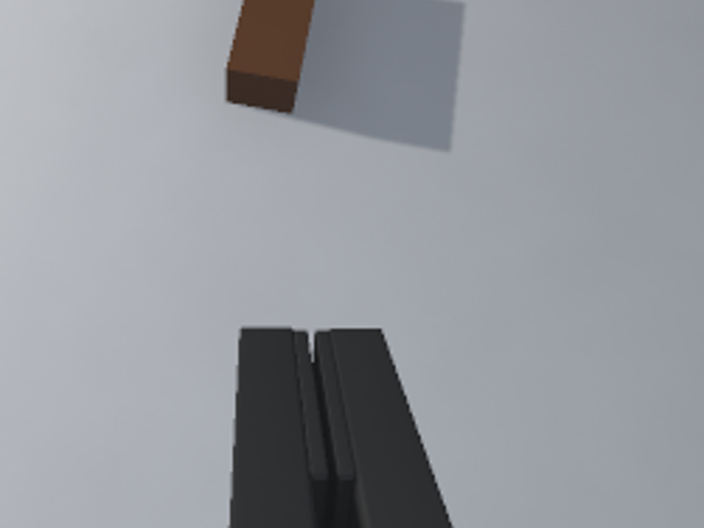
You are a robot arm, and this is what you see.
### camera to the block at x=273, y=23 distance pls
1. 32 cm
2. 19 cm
1.

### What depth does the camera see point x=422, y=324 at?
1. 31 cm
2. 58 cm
1.

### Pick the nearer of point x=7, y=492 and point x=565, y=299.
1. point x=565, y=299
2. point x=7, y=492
2.

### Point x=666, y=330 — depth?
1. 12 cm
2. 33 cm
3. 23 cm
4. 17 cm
2.

